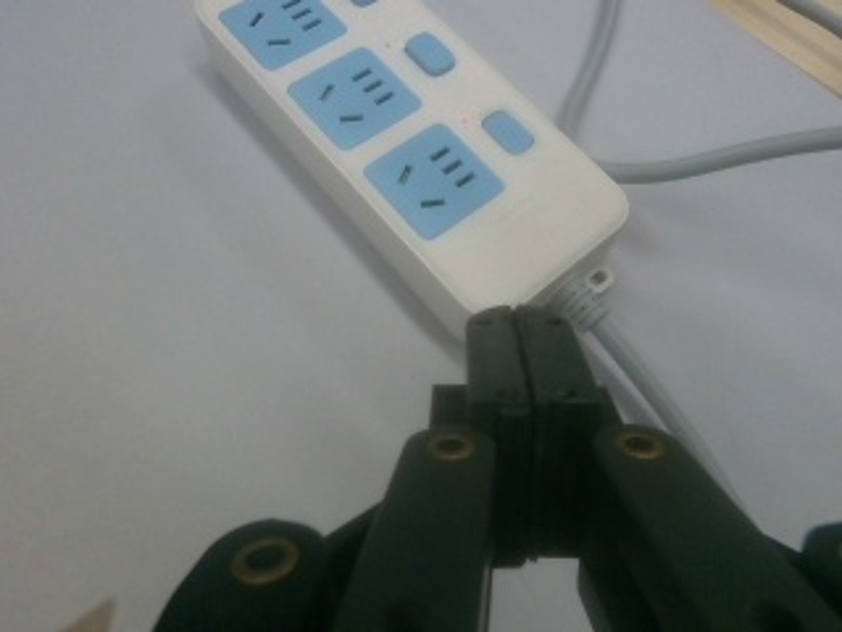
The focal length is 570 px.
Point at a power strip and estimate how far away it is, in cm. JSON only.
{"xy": [414, 164], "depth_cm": 18.7}
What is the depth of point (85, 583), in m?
0.158
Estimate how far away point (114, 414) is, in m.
0.176
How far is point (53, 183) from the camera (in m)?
0.204
